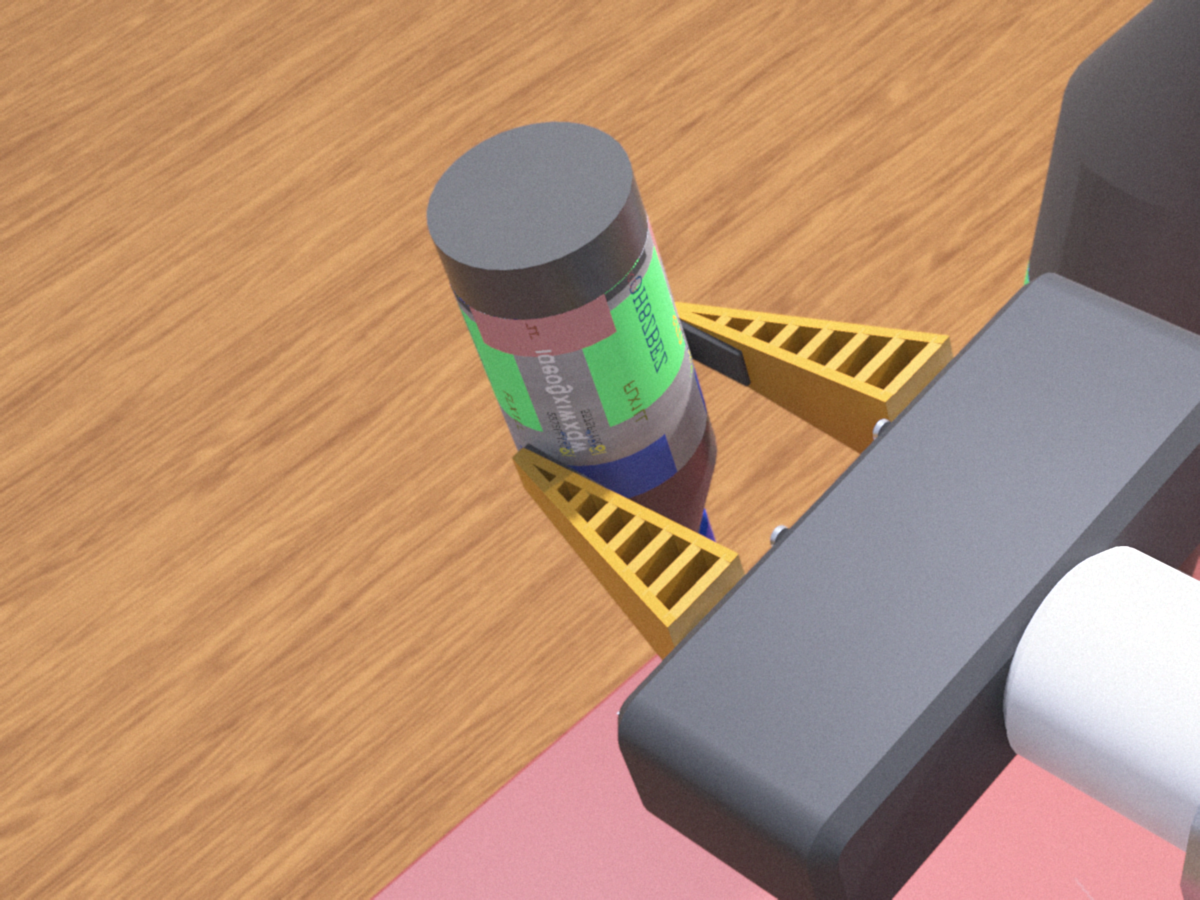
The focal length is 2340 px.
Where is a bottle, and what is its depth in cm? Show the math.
Pixel: (576, 313)
Edges: (487, 375), (677, 314)
Size in pixels = sqrt((677 - 487)**2 + (375 - 314)**2) = 200 px
Physical size ~ 4.4 cm
Depth = focal length * physical size / size in pixels = 2340 * 4.4 / 200 = 51.5 cm
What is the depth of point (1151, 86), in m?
0.723
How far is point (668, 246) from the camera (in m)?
2.079
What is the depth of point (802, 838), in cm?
43.2
